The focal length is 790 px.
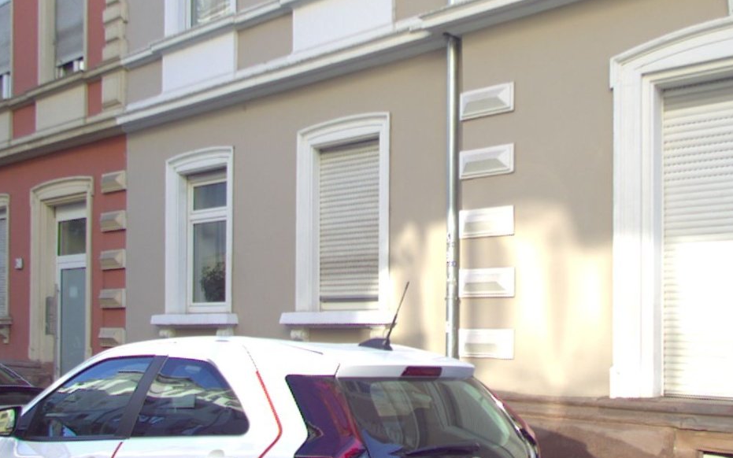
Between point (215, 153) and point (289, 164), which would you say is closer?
point (289, 164)

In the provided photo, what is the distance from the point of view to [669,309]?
20.4ft

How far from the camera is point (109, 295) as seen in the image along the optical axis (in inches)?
430

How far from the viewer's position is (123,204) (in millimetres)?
11054

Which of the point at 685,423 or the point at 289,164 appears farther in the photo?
the point at 289,164

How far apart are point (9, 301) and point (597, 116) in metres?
10.2

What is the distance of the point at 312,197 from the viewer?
8.79m

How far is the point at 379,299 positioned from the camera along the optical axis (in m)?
8.26

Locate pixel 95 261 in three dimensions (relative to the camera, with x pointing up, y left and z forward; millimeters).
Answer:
(-464, 3903, 11356)

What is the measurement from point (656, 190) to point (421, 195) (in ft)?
7.77

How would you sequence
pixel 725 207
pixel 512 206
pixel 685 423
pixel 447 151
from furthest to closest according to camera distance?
1. pixel 447 151
2. pixel 512 206
3. pixel 725 207
4. pixel 685 423

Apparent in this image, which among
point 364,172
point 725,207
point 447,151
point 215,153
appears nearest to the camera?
point 725,207

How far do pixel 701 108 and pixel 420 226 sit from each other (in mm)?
2746

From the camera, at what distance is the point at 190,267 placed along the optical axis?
10338 mm

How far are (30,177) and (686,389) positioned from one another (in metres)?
10.5

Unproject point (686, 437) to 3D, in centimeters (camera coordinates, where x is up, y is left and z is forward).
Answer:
(-151, -239, 573)

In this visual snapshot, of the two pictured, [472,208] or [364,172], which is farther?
[364,172]

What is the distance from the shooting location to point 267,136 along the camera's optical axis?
30.4ft

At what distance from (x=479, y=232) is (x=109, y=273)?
6.23 metres

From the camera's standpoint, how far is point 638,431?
5.91 meters

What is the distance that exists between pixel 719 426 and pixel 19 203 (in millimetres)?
11142

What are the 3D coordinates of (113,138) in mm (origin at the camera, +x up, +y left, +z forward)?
(1235, 3571, 11301)

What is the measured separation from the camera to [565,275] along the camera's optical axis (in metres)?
6.54
